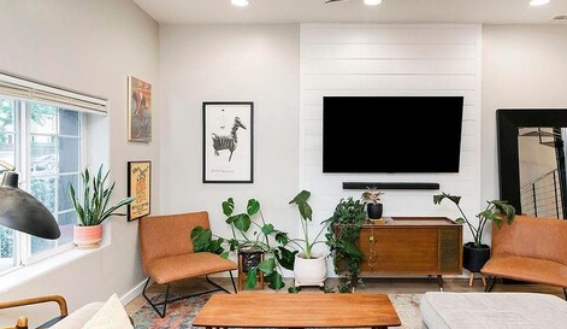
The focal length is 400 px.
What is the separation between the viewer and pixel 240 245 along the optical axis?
4158 millimetres

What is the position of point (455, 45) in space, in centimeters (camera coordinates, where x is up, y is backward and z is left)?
(125, -415, -182)

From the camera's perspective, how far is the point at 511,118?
4.08 metres

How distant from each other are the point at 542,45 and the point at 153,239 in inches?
174

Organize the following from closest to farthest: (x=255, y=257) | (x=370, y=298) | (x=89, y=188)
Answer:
1. (x=370, y=298)
2. (x=89, y=188)
3. (x=255, y=257)

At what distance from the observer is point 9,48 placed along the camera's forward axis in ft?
7.80

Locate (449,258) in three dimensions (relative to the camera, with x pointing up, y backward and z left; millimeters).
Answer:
(-907, -3703, -1607)

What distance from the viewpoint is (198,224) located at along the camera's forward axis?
4092 mm

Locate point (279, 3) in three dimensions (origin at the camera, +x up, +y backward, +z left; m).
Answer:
(1.46, -3.76, 0.02)

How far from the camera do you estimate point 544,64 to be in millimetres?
4100

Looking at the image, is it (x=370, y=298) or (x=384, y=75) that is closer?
(x=370, y=298)

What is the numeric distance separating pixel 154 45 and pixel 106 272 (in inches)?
91.4

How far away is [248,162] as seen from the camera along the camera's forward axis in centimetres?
435

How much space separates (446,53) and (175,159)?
308 cm

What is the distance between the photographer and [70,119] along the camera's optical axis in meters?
3.33

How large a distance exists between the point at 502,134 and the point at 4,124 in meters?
4.26

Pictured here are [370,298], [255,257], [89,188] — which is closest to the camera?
[370,298]

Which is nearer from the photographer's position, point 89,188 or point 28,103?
point 28,103

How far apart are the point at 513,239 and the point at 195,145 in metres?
3.40

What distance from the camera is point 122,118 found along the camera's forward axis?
3666mm

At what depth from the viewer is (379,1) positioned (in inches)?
144

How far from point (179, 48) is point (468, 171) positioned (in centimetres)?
333

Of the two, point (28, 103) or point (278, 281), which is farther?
point (278, 281)
